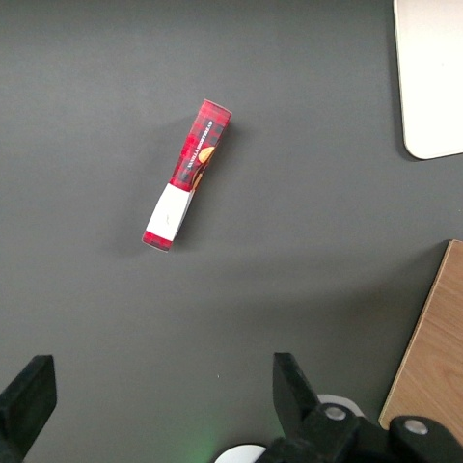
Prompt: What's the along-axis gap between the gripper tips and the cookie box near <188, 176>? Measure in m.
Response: 0.371 m.

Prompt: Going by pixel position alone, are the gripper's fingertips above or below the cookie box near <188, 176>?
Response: Below.

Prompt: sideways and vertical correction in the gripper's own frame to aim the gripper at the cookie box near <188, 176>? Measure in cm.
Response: Right 1.4 cm and up 7.6 cm.

